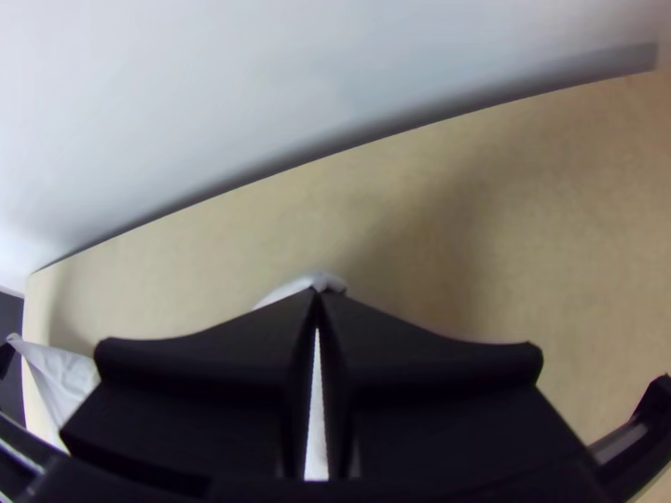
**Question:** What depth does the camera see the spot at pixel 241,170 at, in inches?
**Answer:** I'd say 10.4 in.

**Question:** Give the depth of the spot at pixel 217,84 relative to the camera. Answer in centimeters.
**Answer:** Close to 17.3 cm.

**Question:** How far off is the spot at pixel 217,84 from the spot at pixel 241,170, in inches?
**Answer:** Best guess: 3.9 in.

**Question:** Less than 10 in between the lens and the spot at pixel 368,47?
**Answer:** Yes

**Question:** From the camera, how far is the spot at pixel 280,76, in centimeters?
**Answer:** About 17.5 cm.

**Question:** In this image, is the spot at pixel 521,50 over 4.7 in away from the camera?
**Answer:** Yes

